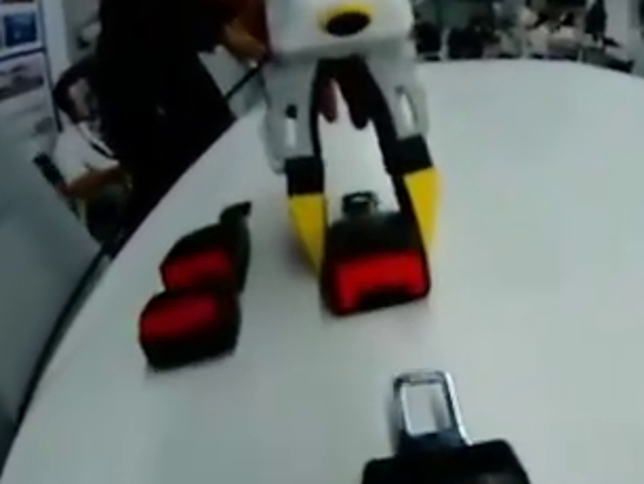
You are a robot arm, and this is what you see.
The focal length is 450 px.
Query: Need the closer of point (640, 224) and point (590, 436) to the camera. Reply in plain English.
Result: The nearer one is point (590, 436).
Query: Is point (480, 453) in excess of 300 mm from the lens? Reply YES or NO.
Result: NO
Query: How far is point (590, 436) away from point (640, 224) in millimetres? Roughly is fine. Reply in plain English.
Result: About 203 mm.
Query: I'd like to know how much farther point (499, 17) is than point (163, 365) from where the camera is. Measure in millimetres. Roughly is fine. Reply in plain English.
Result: Just about 4620 mm.
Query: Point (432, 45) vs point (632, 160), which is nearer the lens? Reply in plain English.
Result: Pretty sure it's point (632, 160).
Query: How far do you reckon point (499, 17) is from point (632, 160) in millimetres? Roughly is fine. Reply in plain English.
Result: They're about 5563 mm apart.
